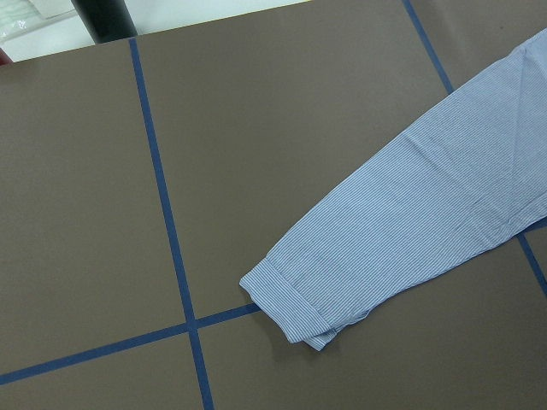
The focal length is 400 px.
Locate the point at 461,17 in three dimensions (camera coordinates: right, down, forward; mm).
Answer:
(274, -279, 581)

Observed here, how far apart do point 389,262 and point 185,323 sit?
0.786ft

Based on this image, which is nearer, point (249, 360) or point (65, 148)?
point (249, 360)

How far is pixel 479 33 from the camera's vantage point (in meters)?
0.57

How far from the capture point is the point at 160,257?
45.7 centimetres

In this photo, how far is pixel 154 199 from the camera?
0.48 m

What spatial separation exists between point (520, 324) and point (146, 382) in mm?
415

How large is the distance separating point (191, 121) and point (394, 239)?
294 millimetres

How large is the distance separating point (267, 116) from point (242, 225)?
5.92 inches

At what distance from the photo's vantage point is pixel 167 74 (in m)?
0.54

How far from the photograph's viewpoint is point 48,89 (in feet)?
1.72

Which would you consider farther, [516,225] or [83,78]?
[83,78]

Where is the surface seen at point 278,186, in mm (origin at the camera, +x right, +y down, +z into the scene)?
(5, -26, 489)

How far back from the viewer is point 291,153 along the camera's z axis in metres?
0.50

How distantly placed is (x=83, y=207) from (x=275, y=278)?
244mm

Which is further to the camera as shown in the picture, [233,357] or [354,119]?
[354,119]

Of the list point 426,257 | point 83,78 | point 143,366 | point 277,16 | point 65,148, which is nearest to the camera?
point 143,366

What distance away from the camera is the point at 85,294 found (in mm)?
442

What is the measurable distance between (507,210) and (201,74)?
428mm

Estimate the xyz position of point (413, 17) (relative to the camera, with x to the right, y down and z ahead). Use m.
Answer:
(0.203, -0.277, 0.578)

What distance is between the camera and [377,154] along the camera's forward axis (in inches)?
19.90

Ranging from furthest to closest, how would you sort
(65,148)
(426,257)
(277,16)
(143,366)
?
(277,16)
(65,148)
(426,257)
(143,366)

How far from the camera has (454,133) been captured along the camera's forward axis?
0.52 metres
